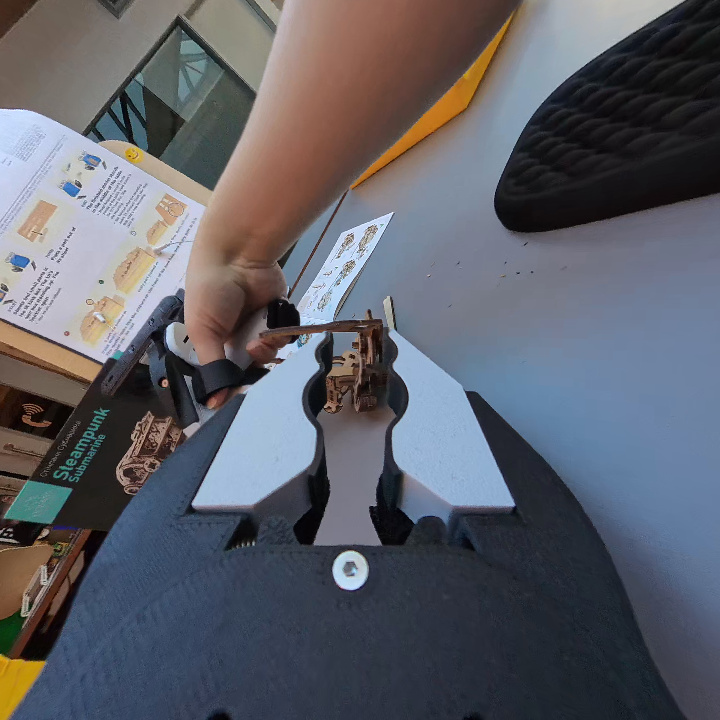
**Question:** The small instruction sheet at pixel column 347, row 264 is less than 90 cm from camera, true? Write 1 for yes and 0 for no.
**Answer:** 1

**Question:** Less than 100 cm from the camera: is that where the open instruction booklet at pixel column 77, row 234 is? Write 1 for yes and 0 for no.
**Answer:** 1

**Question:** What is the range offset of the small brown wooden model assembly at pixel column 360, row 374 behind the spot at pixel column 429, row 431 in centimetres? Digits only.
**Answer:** 11.9

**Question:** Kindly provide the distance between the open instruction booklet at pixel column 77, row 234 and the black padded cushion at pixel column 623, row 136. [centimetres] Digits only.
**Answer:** 61.5

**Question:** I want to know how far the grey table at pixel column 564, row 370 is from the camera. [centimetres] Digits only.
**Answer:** 13.8

